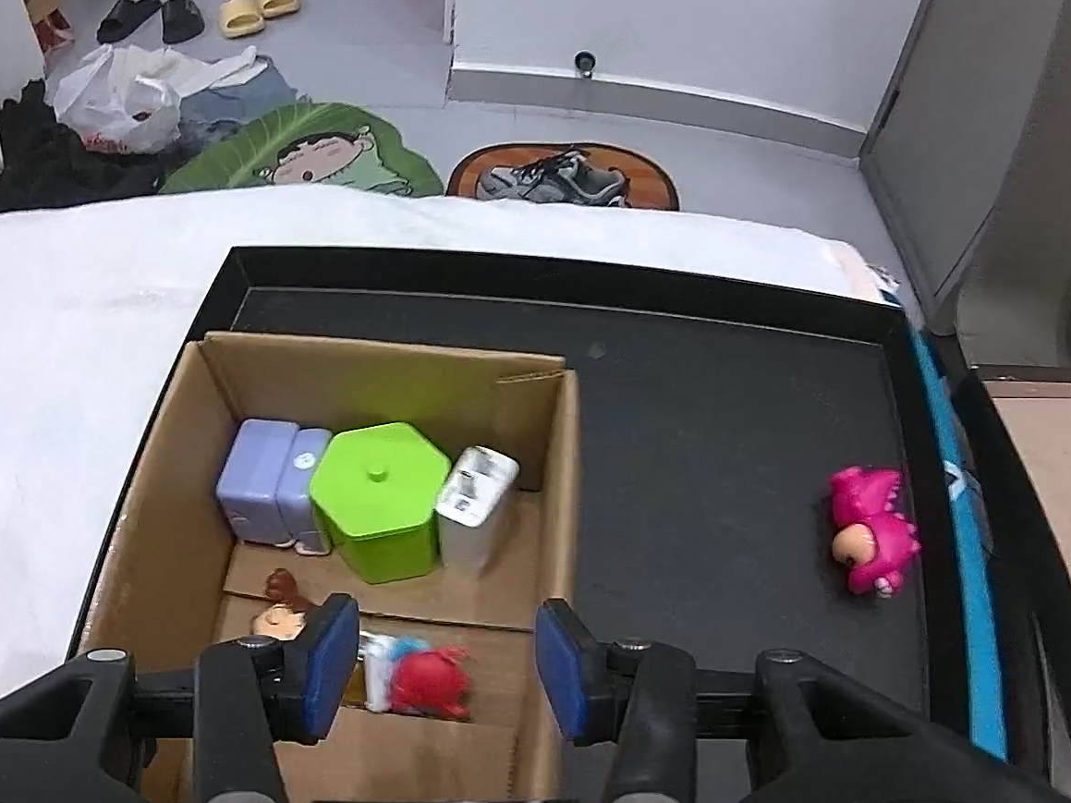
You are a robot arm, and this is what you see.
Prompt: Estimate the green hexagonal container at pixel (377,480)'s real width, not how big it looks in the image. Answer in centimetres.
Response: 5.2

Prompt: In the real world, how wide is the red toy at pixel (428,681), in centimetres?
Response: 3.2

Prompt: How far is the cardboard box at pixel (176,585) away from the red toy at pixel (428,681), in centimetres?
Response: 11.0

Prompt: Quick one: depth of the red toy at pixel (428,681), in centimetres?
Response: 26.3

